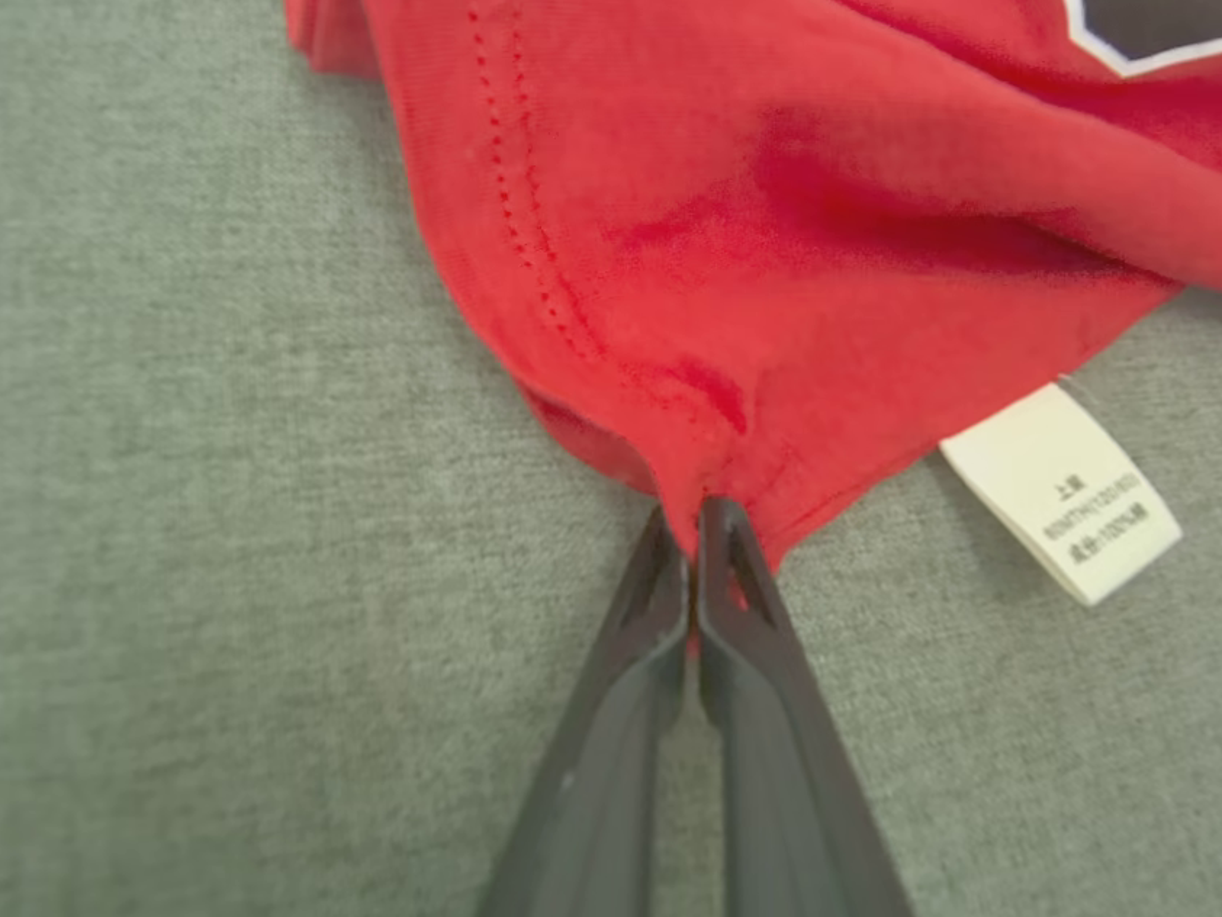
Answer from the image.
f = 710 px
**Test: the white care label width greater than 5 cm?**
Nope

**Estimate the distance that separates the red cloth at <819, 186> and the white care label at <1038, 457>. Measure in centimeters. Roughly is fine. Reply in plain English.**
That's roughly 5 cm.

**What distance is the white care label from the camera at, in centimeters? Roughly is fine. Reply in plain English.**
Looks like 11 cm.

